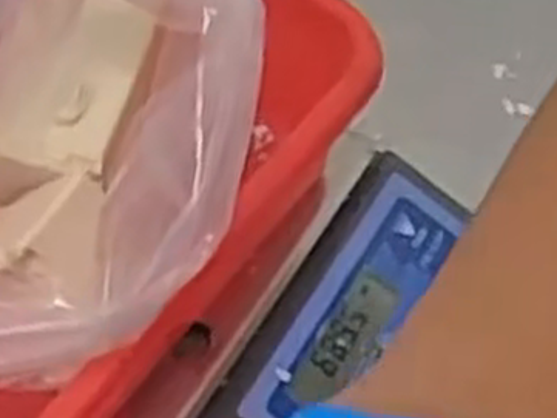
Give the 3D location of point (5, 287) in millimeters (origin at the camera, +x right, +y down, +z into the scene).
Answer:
(-108, 31, 491)

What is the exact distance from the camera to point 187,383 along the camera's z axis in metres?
0.529

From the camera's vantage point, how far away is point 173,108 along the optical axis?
0.452 meters

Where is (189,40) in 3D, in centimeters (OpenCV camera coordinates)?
(-3.6, -6.7, 48.4)

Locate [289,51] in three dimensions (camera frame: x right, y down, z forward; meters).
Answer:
(0.005, -0.069, 0.532)

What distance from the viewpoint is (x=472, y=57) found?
0.764 meters

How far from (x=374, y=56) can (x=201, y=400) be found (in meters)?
0.164

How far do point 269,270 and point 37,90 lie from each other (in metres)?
0.132

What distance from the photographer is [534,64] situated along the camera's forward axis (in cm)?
75.8

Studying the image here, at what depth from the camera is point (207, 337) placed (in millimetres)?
545

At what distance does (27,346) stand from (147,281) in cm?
4.3

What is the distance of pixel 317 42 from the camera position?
525 mm

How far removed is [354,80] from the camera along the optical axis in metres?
0.495

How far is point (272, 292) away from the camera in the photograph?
553 mm

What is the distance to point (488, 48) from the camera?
2.539 ft
